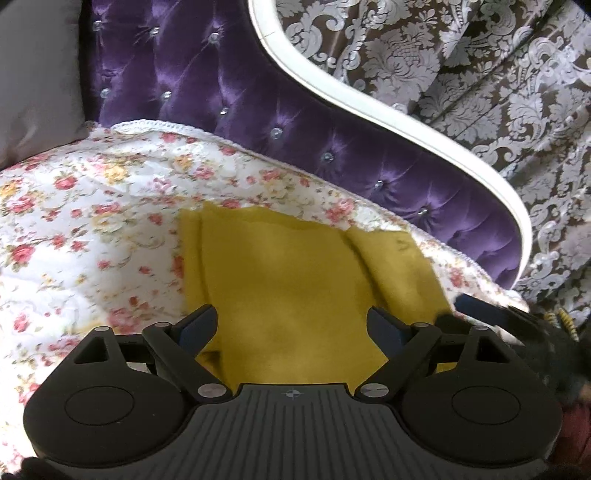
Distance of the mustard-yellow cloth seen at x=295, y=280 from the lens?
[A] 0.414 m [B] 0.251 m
B

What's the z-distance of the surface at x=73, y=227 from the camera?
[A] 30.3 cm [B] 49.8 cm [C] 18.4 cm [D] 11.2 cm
C

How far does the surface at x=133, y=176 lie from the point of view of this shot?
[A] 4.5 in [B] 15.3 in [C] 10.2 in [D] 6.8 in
C

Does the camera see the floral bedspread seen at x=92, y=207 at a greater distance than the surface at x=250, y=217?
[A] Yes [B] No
B

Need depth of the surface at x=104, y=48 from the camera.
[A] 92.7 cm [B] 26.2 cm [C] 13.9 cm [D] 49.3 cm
B

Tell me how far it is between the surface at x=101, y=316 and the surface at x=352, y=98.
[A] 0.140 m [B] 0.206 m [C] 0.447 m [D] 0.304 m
C

